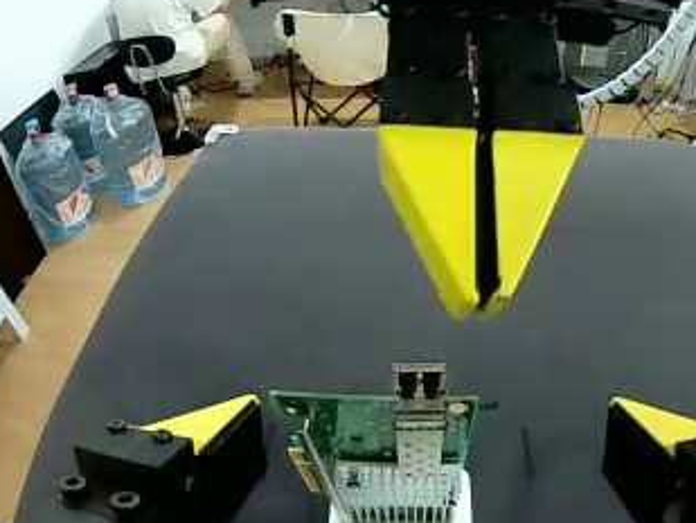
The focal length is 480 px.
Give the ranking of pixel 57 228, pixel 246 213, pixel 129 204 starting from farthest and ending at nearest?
1. pixel 129 204
2. pixel 57 228
3. pixel 246 213

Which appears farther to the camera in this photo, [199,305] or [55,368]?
[55,368]

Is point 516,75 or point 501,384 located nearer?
point 516,75

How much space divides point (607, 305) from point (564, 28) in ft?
0.90

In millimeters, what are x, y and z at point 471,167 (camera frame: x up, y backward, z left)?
(20, -95, -26)

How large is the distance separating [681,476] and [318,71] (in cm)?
181.2

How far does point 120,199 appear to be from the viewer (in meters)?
1.85

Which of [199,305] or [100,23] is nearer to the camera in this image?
[199,305]

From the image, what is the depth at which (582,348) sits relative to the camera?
1.031 ft

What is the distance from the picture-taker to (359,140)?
0.56 meters

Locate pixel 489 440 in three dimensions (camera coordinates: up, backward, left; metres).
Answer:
(-0.115, -0.275, -0.086)

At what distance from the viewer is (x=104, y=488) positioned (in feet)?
0.23

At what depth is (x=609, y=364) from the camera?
30.0 cm

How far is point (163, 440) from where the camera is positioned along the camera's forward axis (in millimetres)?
80

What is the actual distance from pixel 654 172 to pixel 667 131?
6.837ft

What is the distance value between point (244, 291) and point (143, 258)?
124 mm

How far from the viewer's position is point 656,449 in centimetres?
6.9

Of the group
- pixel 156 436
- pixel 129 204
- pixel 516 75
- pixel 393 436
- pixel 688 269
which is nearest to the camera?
pixel 156 436

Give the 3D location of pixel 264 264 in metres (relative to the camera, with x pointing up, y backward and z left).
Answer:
(-0.003, -0.414, 0.074)

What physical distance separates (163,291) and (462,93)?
1.176ft

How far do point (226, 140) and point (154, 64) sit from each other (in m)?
1.64

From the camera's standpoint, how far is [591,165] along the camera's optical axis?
0.48 metres

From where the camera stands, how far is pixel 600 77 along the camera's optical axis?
1.66m
